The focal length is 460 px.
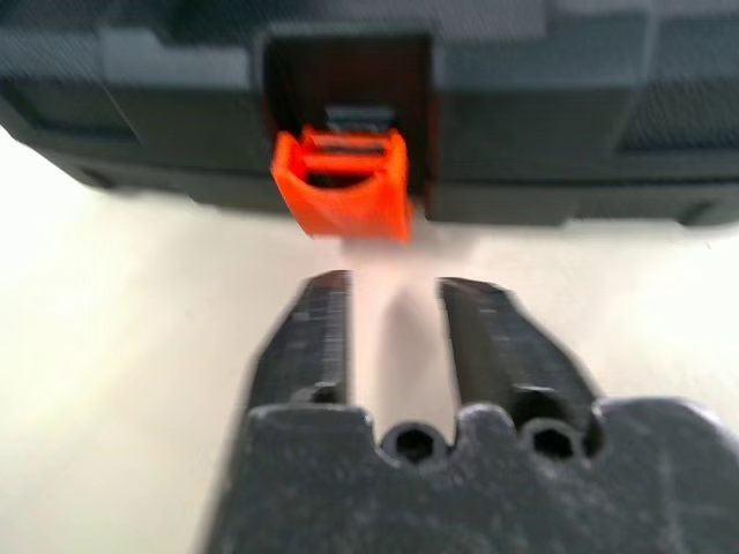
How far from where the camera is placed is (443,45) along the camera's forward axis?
8.4cm

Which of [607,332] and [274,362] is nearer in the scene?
[274,362]

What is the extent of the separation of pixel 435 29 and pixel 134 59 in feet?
0.209

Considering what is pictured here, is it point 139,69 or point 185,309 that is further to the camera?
point 185,309

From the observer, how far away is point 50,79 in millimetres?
106

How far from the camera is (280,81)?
0.318ft

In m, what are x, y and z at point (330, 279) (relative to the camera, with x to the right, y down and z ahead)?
(-0.006, 0.001, 0.090)

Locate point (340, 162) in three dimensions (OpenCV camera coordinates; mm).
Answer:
(-4, -23, 93)

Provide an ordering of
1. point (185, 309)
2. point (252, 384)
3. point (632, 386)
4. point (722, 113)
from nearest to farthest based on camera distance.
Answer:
point (252, 384) < point (722, 113) < point (632, 386) < point (185, 309)

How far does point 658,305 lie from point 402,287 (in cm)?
7.1

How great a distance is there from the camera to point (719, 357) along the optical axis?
0.384ft

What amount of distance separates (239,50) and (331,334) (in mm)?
61

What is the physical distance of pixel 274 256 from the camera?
14.5 cm

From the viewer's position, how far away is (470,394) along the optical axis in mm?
79

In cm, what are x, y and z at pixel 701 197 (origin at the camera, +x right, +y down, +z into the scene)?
(8.5, -1.9, 11.3)

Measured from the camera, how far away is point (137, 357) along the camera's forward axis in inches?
5.46

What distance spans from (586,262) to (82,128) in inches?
5.72

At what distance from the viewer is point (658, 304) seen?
125 millimetres

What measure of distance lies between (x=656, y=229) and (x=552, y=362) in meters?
0.093

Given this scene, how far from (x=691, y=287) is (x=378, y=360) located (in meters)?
0.089

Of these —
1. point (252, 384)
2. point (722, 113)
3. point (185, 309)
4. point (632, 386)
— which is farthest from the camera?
point (185, 309)

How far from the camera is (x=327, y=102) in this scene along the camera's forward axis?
0.100 metres

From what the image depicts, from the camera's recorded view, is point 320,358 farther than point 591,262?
No
